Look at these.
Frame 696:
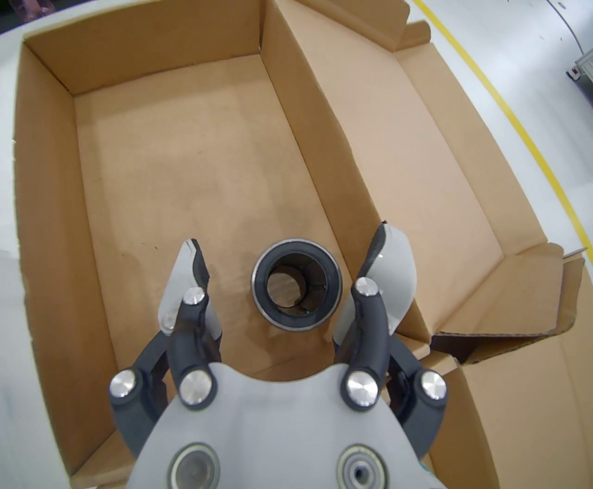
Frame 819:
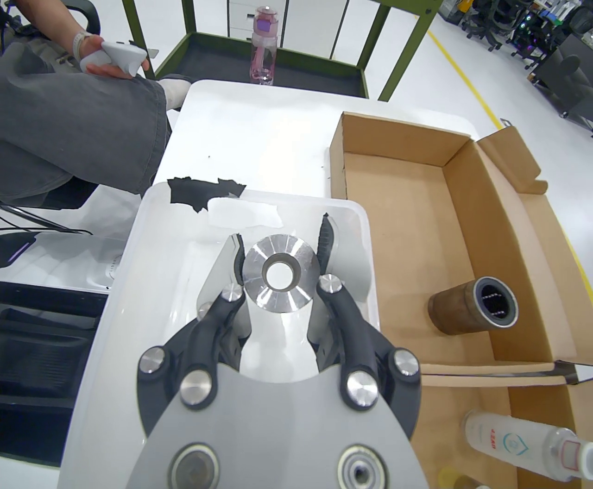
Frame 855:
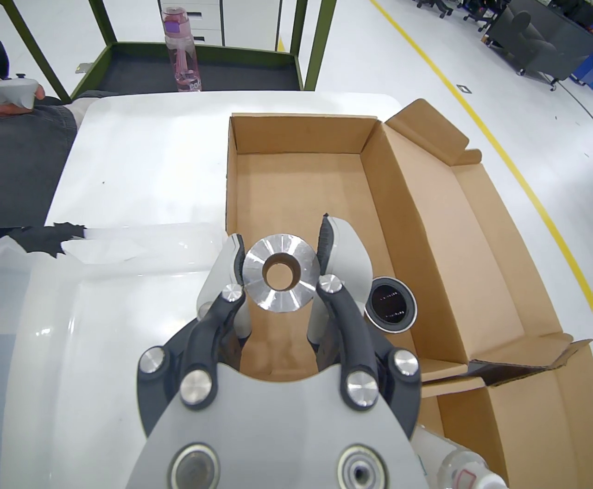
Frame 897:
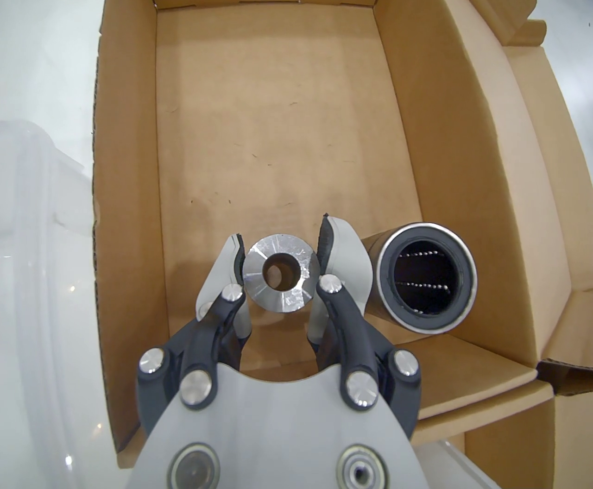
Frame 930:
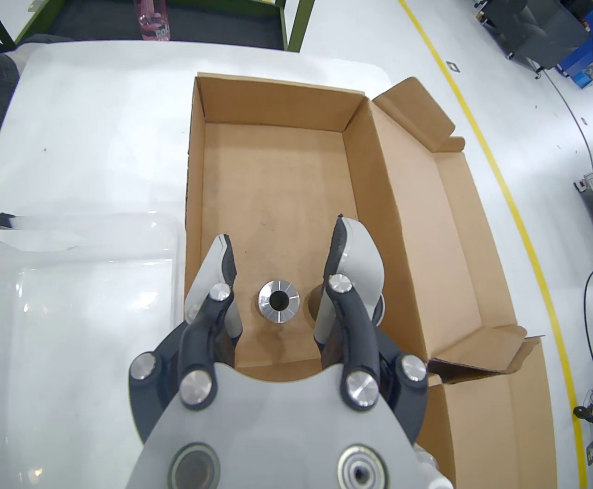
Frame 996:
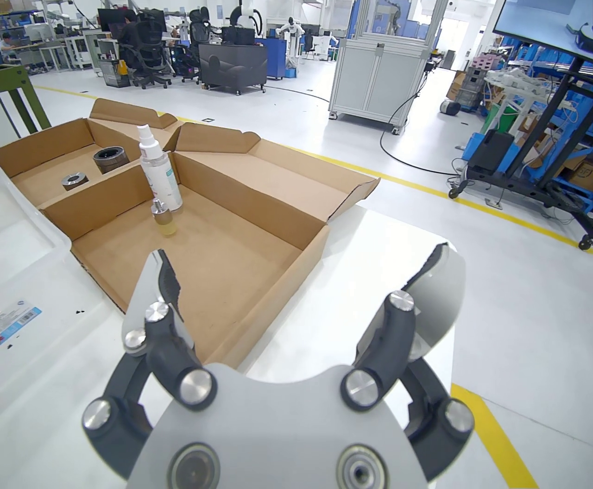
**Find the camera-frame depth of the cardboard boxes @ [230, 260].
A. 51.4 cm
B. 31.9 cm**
B

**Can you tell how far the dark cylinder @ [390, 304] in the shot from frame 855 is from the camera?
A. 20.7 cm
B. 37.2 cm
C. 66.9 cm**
A

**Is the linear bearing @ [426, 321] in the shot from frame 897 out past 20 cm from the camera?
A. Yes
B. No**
B

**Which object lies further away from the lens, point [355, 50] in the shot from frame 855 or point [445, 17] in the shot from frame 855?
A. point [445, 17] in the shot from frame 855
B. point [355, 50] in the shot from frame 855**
A

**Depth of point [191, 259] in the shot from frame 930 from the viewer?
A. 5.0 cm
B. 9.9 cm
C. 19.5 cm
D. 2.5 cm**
C

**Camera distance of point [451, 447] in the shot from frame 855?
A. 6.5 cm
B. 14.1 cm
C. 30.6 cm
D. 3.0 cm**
B

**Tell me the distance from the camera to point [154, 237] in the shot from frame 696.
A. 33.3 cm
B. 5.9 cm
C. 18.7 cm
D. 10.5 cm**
C

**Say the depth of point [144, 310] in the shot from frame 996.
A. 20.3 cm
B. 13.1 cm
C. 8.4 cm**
C

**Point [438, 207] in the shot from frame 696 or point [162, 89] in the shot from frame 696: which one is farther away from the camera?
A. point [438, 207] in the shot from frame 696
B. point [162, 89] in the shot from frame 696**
B

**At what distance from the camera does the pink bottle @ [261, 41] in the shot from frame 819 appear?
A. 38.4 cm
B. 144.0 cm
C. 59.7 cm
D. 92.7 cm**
C

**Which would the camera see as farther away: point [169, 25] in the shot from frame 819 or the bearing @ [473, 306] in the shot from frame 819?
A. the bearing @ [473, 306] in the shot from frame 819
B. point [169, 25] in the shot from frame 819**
B

